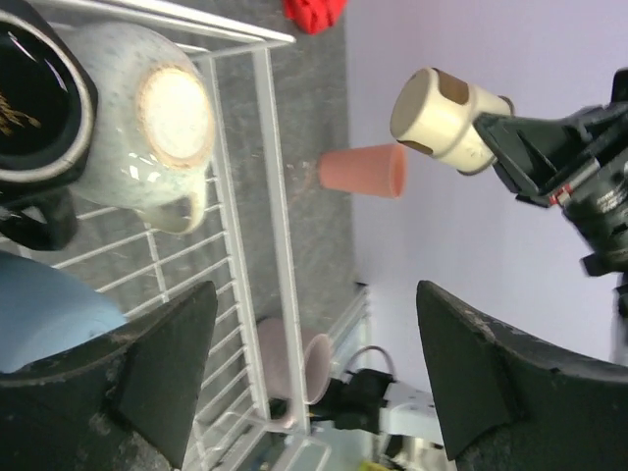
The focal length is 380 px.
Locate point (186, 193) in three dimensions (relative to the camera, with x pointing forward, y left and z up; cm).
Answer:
(22.4, 7.8, 2.4)

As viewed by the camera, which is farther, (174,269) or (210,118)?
(174,269)

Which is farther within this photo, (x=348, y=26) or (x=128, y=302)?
(x=348, y=26)

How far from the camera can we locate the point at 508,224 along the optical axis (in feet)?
2.339

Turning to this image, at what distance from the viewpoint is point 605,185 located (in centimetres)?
30.9

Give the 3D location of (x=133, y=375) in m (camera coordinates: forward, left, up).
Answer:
(0.082, 0.040, -0.030)

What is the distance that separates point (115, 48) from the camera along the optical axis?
0.171 metres

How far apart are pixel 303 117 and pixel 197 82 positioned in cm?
38.7

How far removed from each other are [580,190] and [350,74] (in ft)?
1.716

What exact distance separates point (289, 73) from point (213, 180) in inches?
10.34

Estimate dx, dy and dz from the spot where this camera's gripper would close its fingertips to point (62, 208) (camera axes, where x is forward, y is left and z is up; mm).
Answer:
(11, 107, 30)

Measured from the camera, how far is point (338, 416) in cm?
58.0

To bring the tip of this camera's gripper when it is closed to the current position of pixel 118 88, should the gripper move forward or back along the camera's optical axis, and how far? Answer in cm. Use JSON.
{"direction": "forward", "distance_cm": 2.0}

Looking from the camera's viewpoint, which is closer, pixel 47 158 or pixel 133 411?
pixel 133 411

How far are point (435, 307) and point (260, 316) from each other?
42.2 centimetres

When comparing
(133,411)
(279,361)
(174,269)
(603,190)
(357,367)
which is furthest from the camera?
(357,367)

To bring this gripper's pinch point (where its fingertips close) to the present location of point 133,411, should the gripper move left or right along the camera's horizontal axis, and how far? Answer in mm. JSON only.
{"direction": "left", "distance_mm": 38}

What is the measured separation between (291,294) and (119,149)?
227 mm

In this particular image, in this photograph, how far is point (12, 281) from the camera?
0.140 metres

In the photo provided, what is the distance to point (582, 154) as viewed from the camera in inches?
12.31

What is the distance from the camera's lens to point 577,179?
30.4 centimetres

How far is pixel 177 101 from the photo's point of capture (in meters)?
0.193

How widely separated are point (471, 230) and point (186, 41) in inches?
23.62

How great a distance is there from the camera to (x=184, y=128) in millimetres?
200

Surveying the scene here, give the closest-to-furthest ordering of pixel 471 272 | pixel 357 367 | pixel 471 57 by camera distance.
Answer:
pixel 471 57, pixel 471 272, pixel 357 367

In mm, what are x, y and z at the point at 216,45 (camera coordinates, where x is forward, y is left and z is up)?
(396, 108, 197)

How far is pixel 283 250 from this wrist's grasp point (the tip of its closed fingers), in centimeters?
20.7
